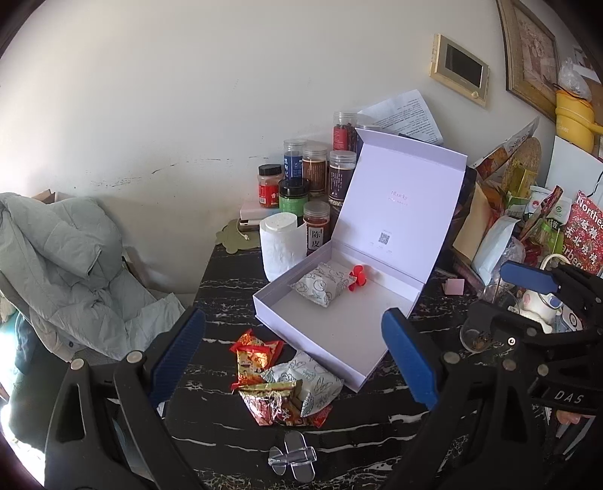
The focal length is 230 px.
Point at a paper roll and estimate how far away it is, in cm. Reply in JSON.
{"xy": [283, 242], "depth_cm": 41.3}
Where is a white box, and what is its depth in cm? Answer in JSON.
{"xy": [403, 194], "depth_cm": 40.5}
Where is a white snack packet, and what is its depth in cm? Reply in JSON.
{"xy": [321, 386], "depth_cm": 25.2}
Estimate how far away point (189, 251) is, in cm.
76.2
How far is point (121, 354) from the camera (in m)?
0.48
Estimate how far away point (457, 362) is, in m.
0.06
